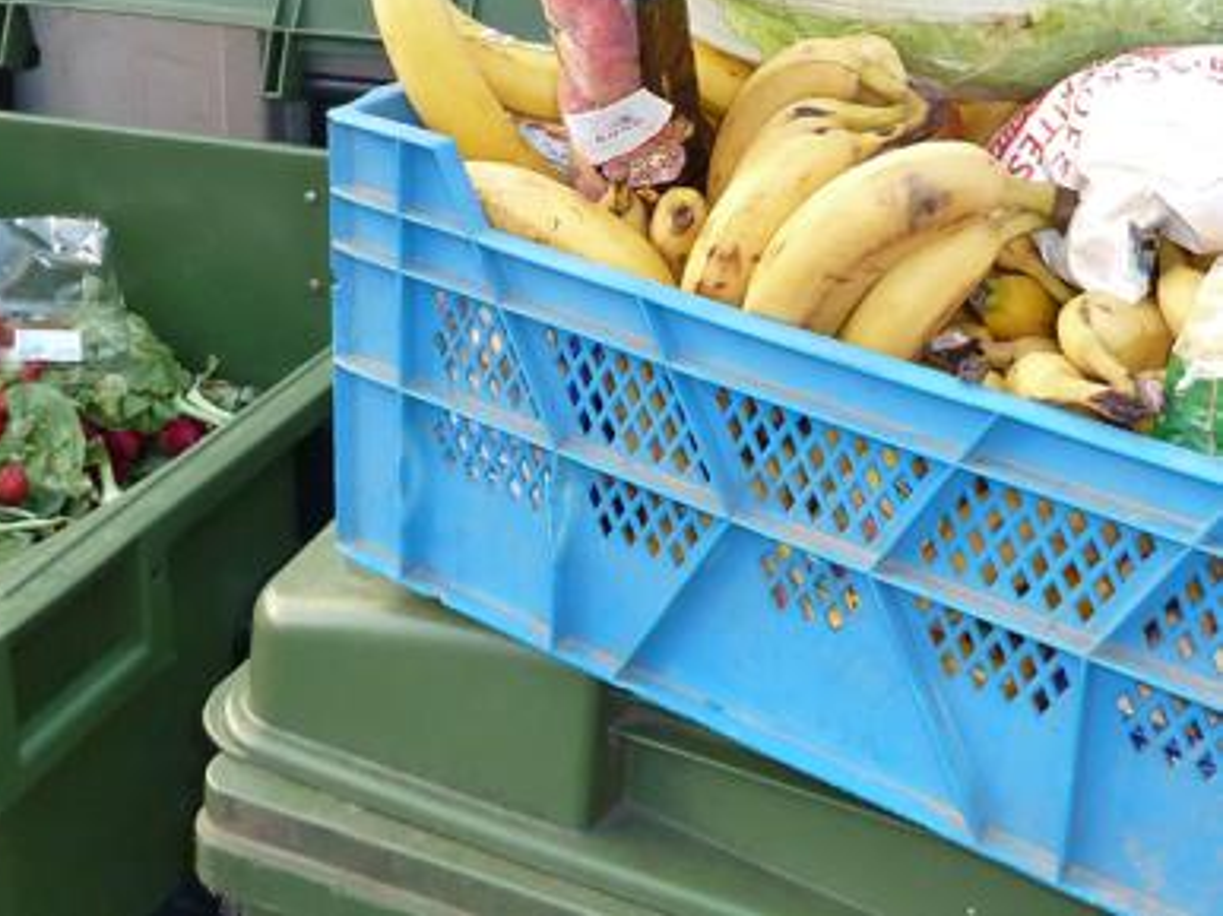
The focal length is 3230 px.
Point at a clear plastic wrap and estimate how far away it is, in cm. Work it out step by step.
Position in the image: (39, 290)
Endpoints: (7, 217), (74, 362)
Apparent size = √((74 − 7)² + (362 − 217)²) = 160 px
Physical size ≈ 14.5 cm
Distance from the camera = focal length × physical size ÷ apparent size = 3230 × 14.5 ÷ 160 = 292.7 cm
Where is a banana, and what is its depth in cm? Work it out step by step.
Position in the image: (879, 226)
Endpoints: (742, 302), (996, 163)
Apparent size = √((996 − 742)² + (302 − 163)²) = 290 px
Physical size ≈ 15.5 cm
Distance from the camera = focal length × physical size ÷ apparent size = 3230 × 15.5 ÷ 290 = 172.6 cm
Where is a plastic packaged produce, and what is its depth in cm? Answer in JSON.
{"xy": [619, 23], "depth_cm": 183.6}
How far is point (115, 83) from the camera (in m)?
3.520
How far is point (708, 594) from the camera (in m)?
1.775
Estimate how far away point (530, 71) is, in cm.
201.4
